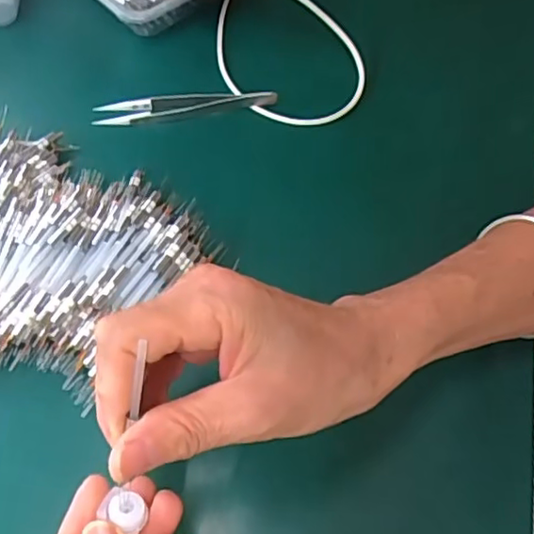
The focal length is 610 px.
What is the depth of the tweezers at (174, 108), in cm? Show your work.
Edge pixels: (93, 117), (276, 93)
Real size across the line of sight ≈ 12.7 cm
Size in the image = sqrt((276 - 93)^2 + (117 - 93)^2) = 185 px
Distance = focal length * real size / size in the image = 610 * 12.7 / 185 = 41.9 cm
